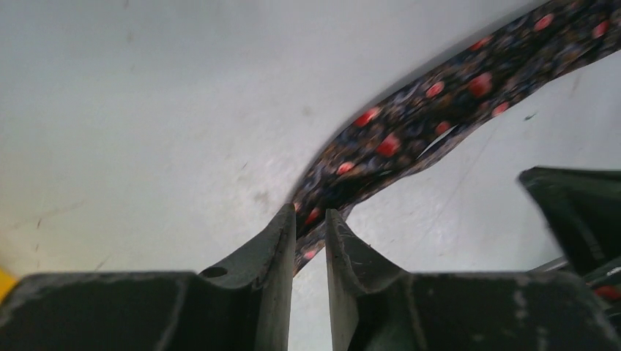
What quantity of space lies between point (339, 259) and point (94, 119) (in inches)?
6.37

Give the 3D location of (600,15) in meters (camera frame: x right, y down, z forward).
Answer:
(0.204, -0.114, 0.222)

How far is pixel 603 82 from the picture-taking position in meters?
0.277

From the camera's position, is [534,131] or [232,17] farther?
[534,131]

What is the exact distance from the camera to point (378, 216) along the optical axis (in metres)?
0.278

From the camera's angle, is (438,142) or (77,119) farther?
(438,142)

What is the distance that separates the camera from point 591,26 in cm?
22.4

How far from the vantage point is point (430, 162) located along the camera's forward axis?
0.250 metres

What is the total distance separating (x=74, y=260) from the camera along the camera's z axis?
21.0cm

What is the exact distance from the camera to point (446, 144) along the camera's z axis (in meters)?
0.245

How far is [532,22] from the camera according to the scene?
0.217 meters

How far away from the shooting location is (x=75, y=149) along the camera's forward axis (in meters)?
0.175

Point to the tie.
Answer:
(409, 131)

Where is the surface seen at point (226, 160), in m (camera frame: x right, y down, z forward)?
(-0.057, -0.010, 0.207)

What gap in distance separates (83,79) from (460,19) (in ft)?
0.743

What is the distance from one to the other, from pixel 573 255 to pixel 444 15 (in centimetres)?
17.5

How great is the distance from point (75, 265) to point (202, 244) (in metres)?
0.083

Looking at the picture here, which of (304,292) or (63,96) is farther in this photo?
(304,292)
